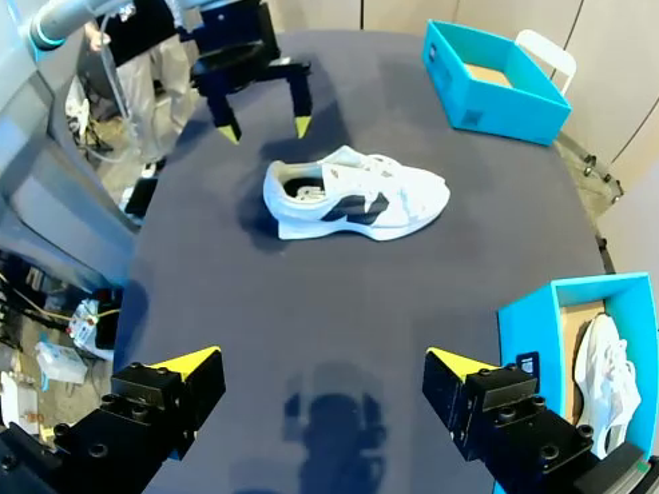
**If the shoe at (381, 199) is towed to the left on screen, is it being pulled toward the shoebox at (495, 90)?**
no

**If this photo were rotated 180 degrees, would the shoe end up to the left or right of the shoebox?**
right

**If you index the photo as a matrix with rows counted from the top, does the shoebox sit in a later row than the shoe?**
no

